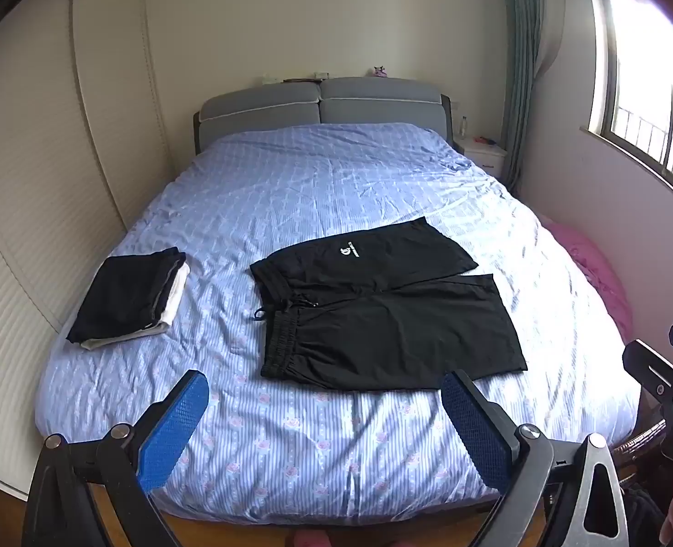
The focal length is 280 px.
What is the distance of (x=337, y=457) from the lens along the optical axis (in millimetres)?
379

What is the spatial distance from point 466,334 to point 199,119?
7.062 ft

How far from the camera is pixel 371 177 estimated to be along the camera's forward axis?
1.09 m

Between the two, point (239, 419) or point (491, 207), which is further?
point (491, 207)

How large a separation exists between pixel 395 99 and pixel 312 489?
207.1cm

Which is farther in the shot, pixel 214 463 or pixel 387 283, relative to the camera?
pixel 387 283

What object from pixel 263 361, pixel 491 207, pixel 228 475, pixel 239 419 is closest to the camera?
pixel 228 475

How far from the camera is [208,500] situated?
321 mm

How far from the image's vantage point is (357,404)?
1.433 feet

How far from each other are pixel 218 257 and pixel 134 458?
73.4cm

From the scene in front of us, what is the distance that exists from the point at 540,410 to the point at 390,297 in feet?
1.32

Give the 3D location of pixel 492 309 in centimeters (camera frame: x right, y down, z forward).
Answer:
(35.4, 7.6, 56.2)

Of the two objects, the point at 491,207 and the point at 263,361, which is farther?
the point at 491,207

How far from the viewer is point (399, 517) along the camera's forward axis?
1.151 feet

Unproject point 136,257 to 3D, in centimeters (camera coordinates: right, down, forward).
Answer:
(-55.3, -5.4, 63.3)

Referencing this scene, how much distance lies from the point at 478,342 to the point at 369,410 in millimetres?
262

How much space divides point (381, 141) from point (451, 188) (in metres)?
0.59

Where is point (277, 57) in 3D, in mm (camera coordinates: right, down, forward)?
(-425, -1649, 1631)

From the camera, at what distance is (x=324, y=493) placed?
0.35 metres

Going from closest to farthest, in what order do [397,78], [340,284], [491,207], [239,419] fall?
1. [239,419]
2. [340,284]
3. [491,207]
4. [397,78]

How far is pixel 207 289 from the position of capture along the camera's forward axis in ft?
2.10

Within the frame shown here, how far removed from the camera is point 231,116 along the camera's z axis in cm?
166.4

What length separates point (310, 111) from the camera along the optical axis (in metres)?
1.69
